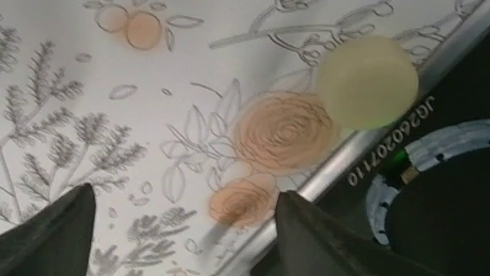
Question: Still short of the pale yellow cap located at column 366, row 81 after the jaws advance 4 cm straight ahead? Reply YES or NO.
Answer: NO.

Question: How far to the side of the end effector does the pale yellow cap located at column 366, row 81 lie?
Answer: Right by 2.2 in.

